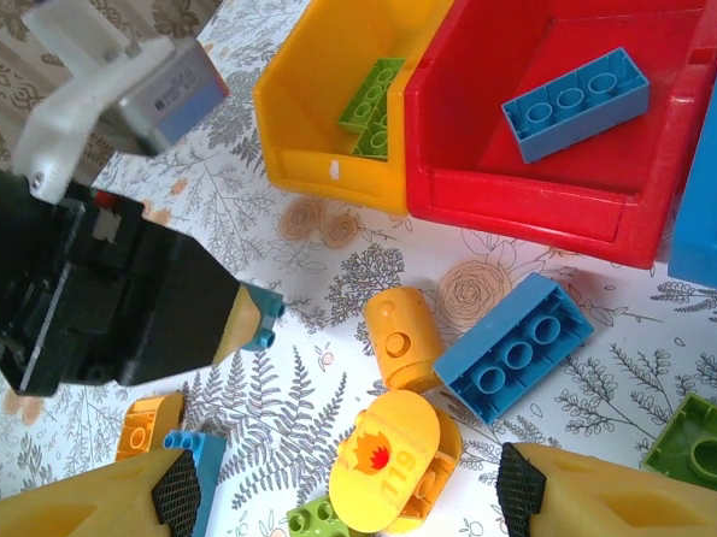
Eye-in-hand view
### If we keep only the pixel columns to the left of the long blue brick at pixel (x=574, y=102)'s center, is the green brick at pixel (x=369, y=96)'s center kept?
yes

### With x set to the long blue brick at pixel (x=574, y=102)'s center column, would img[:, x:] contain the green brick at pixel (x=369, y=96)'s center?
no

